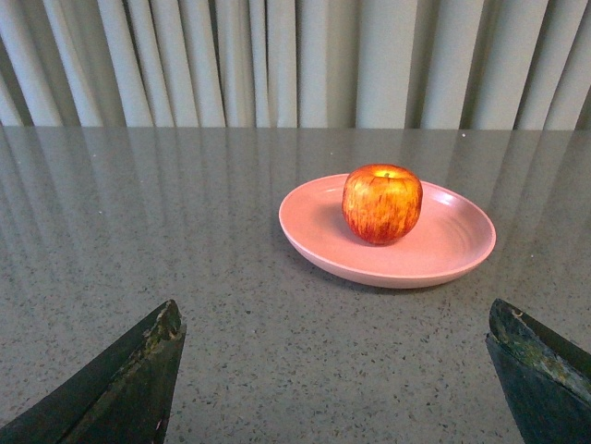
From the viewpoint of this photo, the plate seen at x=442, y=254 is 328 mm away.
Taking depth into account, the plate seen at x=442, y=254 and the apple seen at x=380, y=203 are 78 mm apart.
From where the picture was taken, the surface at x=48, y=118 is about 708 mm away.
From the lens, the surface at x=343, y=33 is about 646 mm away.
